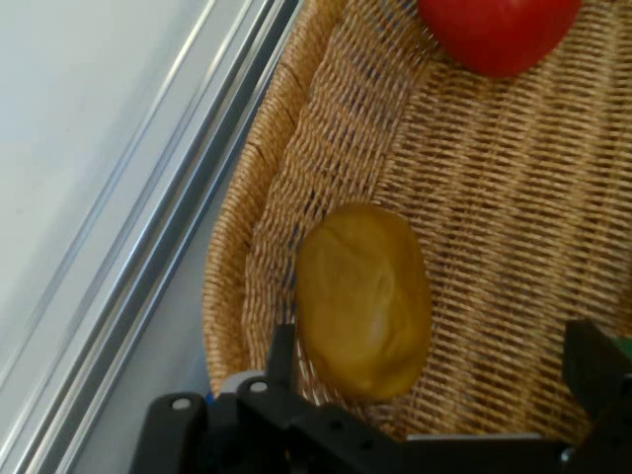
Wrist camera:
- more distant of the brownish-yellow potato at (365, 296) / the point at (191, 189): point at (191, 189)
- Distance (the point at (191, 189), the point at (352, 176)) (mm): 151
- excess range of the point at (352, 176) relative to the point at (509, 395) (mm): 51
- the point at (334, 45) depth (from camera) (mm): 309
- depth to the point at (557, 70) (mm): 317
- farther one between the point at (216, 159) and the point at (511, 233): point at (216, 159)
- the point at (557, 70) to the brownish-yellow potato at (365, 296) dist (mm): 170
